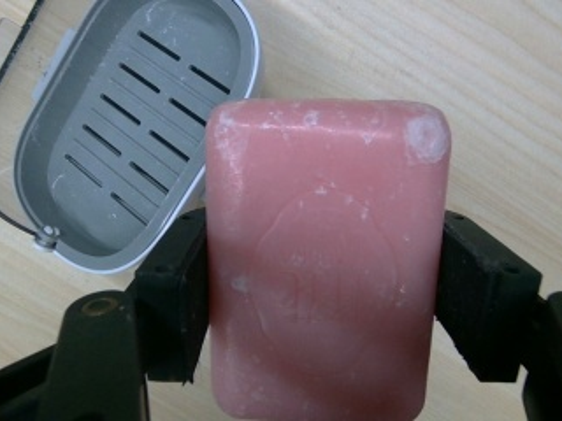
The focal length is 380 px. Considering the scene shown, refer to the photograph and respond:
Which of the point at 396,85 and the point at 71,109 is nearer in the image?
the point at 71,109

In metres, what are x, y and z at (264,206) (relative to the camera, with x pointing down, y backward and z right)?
(-0.001, -0.075, -0.003)

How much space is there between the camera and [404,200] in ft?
0.24

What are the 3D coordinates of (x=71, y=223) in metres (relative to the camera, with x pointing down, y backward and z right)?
(0.006, -0.171, -0.093)

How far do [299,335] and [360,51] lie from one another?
6.45 inches

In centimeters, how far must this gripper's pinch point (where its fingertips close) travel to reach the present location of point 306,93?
11.0

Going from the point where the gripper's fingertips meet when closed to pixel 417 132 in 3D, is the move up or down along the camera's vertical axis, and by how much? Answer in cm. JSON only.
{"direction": "up", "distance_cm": 2.1}

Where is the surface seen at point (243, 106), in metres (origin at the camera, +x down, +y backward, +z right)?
(-0.021, -0.075, -0.007)

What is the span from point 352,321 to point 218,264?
0.03 metres

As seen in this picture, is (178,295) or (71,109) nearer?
(178,295)

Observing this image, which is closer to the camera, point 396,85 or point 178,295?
point 178,295

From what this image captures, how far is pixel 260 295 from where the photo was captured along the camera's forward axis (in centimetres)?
7.7

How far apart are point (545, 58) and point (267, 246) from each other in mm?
199

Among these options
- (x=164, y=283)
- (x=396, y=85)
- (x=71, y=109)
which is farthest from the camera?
(x=396, y=85)

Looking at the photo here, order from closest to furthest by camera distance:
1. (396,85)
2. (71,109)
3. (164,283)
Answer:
(164,283) → (71,109) → (396,85)

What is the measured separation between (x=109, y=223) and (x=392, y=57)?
160mm

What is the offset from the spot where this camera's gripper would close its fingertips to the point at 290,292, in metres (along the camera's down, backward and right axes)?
(0.010, 0.036, -0.008)

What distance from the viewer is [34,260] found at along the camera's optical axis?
0.22 metres

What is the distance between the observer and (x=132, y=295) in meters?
0.07

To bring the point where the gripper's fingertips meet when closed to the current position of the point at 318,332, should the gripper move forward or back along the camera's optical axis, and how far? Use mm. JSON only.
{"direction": "back", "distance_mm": 35}

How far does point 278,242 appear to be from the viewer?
0.247 feet

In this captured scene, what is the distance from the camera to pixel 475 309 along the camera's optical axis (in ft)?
0.24

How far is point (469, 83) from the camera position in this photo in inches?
7.68

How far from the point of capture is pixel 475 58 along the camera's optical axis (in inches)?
7.61

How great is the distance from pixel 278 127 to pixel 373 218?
0.083 feet

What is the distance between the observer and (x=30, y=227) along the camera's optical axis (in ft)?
0.54

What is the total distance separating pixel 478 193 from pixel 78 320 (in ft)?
0.65
